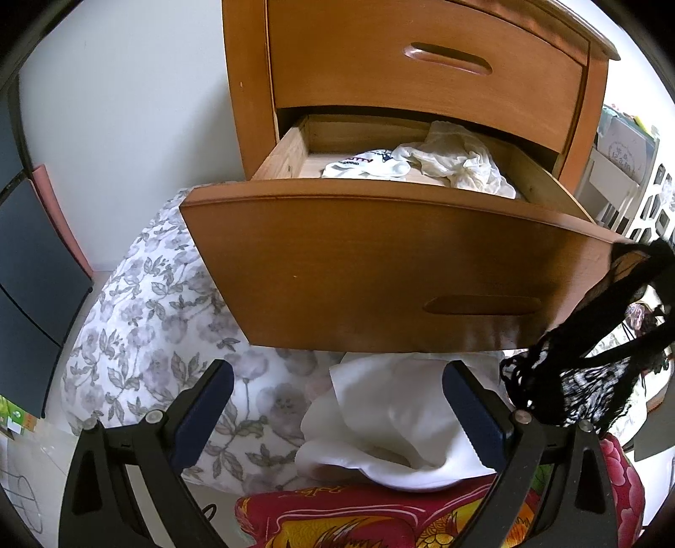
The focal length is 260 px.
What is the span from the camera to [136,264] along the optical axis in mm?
466

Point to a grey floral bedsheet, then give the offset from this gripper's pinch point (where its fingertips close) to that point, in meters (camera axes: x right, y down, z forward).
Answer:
[160,320], offset (-0.307, 0.018, 0.245)

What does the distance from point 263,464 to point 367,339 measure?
20.8cm

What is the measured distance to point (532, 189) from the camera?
0.286 meters

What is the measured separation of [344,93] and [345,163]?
3.93 inches

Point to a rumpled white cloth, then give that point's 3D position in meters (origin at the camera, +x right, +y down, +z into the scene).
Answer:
[392,421], at (0.035, 0.084, 0.146)

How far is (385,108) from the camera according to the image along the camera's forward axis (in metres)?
0.317

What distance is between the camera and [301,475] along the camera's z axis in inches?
9.53

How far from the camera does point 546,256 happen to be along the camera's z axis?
0.388 feet

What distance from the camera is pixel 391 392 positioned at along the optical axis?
0.172 metres

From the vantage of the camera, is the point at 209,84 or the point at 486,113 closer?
the point at 486,113

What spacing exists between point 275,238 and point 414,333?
0.411 ft

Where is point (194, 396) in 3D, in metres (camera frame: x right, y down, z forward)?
(-0.049, 0.037, 0.074)

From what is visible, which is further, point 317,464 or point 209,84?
point 209,84

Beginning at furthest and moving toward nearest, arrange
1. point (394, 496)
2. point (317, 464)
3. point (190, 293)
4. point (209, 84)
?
point (209, 84), point (190, 293), point (317, 464), point (394, 496)

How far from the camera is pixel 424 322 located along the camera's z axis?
0.581 ft

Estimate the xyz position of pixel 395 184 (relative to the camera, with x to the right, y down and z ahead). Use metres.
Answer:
(0.027, -0.048, 0.110)

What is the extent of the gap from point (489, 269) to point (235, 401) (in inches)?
12.58

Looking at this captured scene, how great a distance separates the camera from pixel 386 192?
0.106 m
